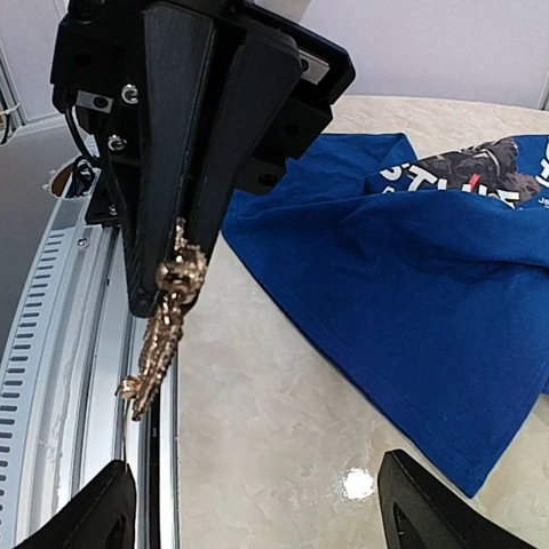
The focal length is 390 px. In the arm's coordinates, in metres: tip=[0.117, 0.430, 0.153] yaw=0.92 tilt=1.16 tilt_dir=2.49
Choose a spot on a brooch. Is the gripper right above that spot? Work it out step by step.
Brooch: at (160, 332)
Going straight down, the gripper lands at: (250, 523)
Offset right in the image ≈ -0.017 m
Offset up in the image ≈ 0.017 m
Image right, in the arm's axes = (cos(yaw), sin(yaw)) = (cos(0.92), sin(0.92)) = (0.606, 0.796)
Image up, in the arm's axes = (-sin(yaw), cos(yaw)) = (-0.796, 0.606)
Move = offset right * image right + offset up * image up = -0.017 * (0.606, 0.796) + 0.017 * (-0.796, 0.606) = (-0.024, -0.003) m
New position = tip + move = (0.117, 0.430) + (-0.024, -0.003) = (0.093, 0.427) m
Length of the move = sqrt((-0.024)^2 + (-0.003)^2) = 0.024 m
Lined up (within 0.02 m)? 0.024 >= 0.02, so no
